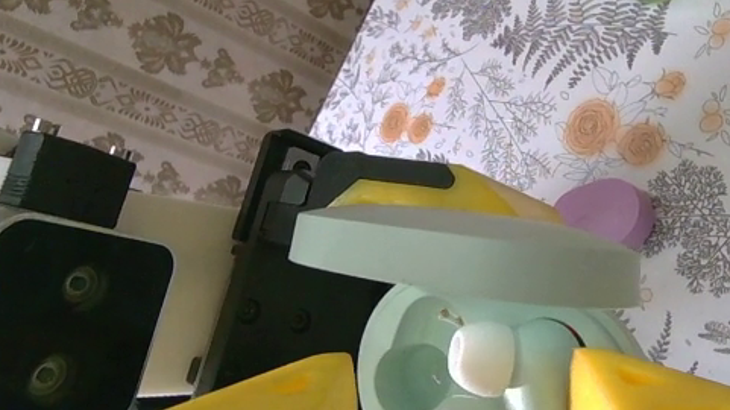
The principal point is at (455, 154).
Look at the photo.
- Please report the offset of the pale whitish plastic earbud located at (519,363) from the fingertips as a signed x, y, z triple in mm along the camera axes x right, y forward, z up.
= (10, 12, -1)
